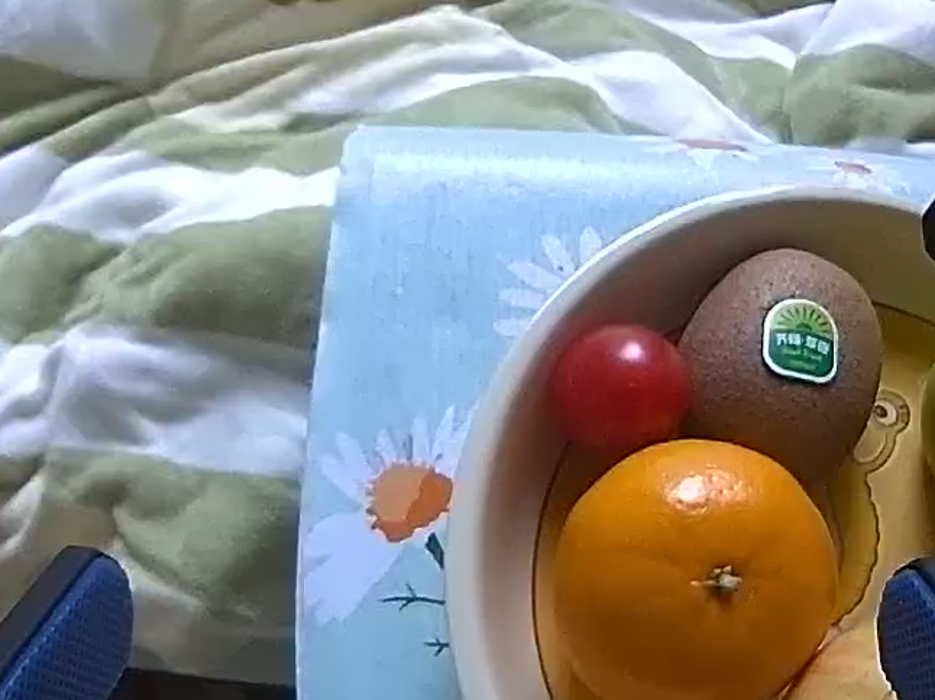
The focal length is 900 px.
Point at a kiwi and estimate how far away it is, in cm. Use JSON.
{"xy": [785, 349], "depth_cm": 19.1}
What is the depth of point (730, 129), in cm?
49.3
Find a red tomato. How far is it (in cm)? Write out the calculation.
Pixel: (615, 388)
Edge pixels: (553, 410), (685, 366)
Apparent size = √((685 − 553)² + (410 − 366)²) = 139 px
True size ≈ 3.0 cm
Distance from the camera = focal length × true size ÷ apparent size = 900 × 3.0 ÷ 139 = 19.4 cm
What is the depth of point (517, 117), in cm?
46.1
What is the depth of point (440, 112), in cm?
48.0
